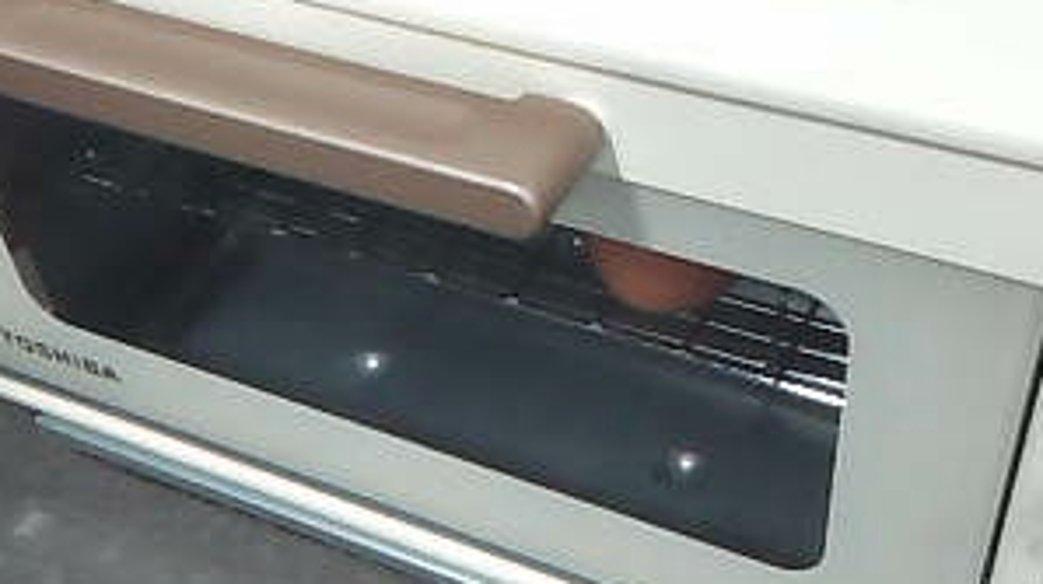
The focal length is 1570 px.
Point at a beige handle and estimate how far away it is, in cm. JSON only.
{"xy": [460, 155], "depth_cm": 26.7}
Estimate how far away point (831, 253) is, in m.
0.274
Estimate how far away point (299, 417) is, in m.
0.411
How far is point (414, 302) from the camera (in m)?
0.486
